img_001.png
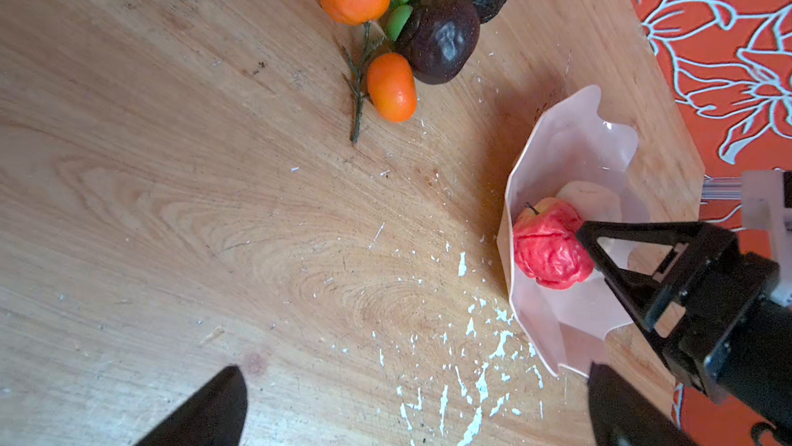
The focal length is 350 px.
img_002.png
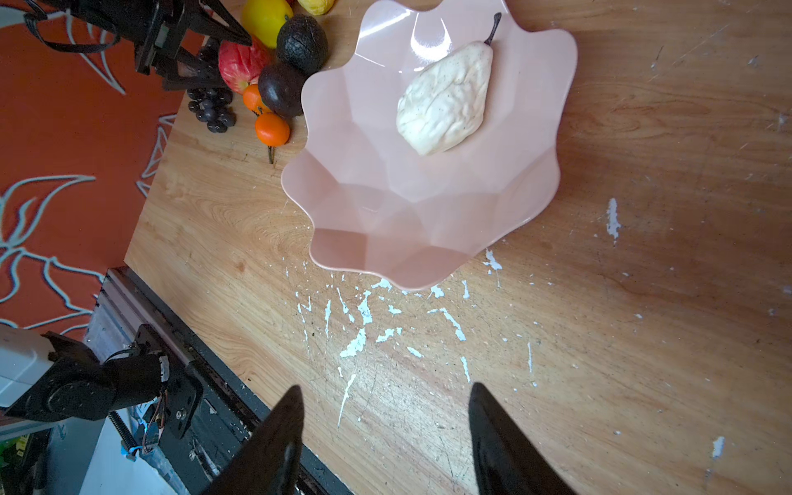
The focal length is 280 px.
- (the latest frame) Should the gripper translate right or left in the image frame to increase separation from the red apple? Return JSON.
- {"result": "right"}
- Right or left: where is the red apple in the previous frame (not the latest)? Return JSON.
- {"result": "right"}
